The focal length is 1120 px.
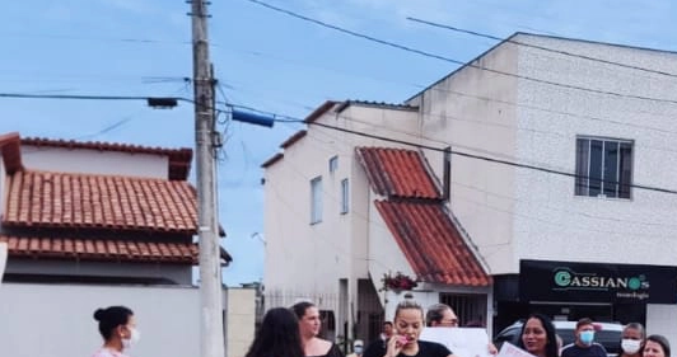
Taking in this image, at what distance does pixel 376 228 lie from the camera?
25703mm

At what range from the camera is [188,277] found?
884 inches

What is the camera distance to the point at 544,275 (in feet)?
71.2

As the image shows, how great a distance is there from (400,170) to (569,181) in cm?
501

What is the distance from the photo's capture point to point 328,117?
29.7 meters

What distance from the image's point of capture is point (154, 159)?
26558 millimetres

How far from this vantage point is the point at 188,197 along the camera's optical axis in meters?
24.3

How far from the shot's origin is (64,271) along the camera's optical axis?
21617 millimetres

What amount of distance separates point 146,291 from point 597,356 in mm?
11101

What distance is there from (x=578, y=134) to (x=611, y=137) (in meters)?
0.74

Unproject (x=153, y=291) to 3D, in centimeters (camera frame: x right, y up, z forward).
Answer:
(-311, -196, 1986)

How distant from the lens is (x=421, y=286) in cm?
2282

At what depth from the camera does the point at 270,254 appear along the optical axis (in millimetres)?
37309

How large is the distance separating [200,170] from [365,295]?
8.48m

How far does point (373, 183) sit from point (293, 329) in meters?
19.3

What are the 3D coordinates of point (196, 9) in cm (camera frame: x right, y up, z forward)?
(-233, 284, 1985)

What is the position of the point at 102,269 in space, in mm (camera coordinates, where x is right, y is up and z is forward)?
(-4314, -1730, 21762)

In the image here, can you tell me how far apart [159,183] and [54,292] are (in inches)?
237
